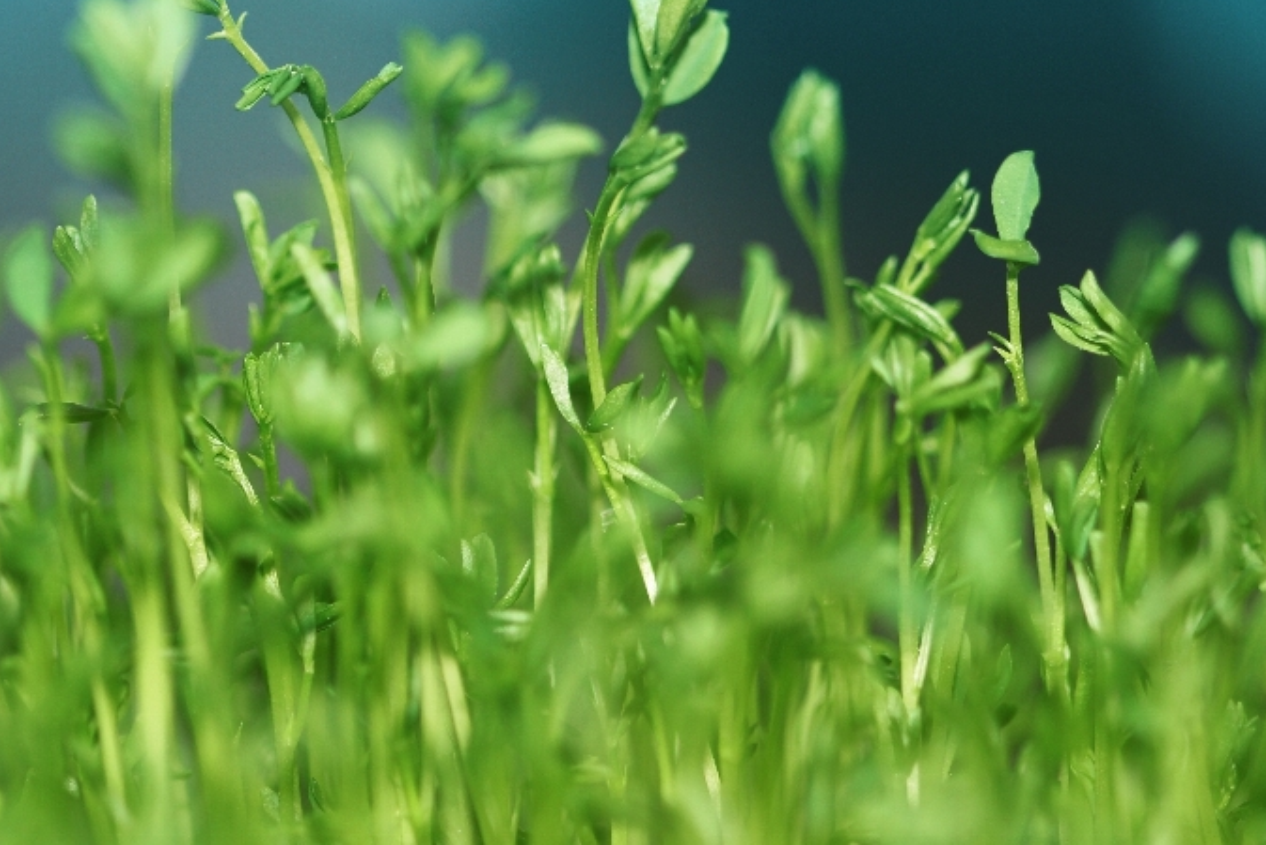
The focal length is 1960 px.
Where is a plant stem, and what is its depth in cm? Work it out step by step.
Position in the image: (1037, 501)
Opposite edges: (1011, 264), (1060, 693)
Apparent span = √((1060 - 1011)² + (693 - 264)²) = 432 px
True span ≈ 3.0 cm
Depth = focal length · true span / apparent span = 1960 · 3.0 / 432 = 13.6 cm
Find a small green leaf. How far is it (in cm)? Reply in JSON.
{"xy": [807, 134], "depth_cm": 14.6}
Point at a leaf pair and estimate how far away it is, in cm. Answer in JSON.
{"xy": [672, 32], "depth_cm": 12.7}
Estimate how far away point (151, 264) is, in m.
0.105
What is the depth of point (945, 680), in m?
0.138
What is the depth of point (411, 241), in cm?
11.9
